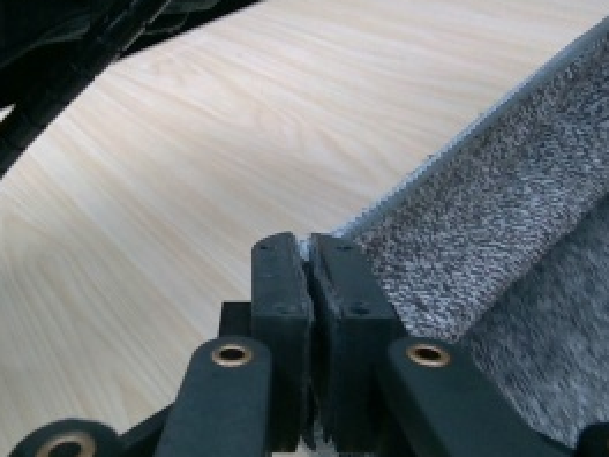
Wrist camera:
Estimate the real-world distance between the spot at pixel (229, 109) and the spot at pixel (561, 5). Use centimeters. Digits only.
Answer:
30.7
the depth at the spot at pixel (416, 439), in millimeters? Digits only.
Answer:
61
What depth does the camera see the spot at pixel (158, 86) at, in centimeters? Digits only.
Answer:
40.8
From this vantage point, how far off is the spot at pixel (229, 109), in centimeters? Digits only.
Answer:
36.9
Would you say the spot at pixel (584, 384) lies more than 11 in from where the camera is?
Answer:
No.
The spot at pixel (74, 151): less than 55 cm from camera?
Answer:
Yes.
